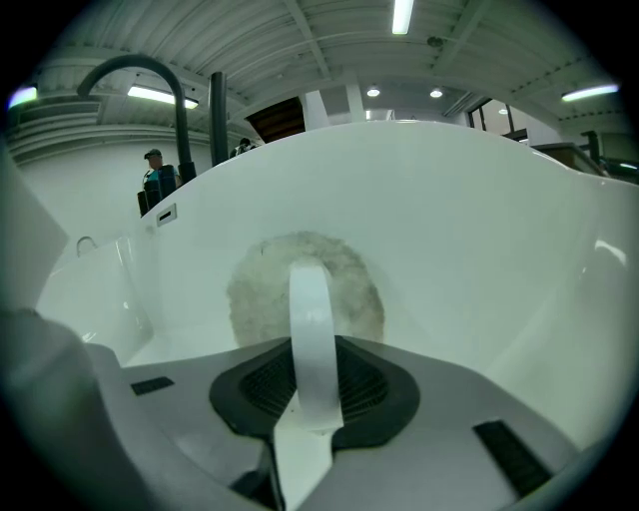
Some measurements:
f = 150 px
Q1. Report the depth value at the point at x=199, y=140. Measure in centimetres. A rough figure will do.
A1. 233 cm.

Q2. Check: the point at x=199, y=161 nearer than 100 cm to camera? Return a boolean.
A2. False

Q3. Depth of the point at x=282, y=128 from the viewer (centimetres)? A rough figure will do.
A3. 279 cm.

